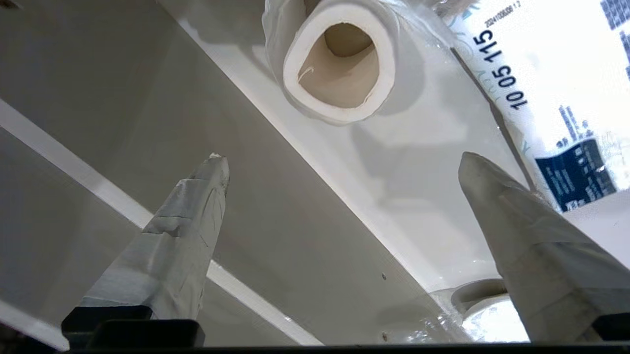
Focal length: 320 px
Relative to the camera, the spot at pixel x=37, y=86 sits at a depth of 0.155 meters.
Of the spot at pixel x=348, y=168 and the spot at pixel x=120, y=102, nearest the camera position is the spot at pixel x=120, y=102.
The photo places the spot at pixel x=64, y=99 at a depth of 0.162 meters.
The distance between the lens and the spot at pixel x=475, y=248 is 0.347 meters.
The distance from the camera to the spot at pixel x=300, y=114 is 0.287 meters.
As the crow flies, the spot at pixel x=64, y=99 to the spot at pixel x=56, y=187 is 0.048 meters.
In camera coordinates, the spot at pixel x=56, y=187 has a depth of 0.147 meters.
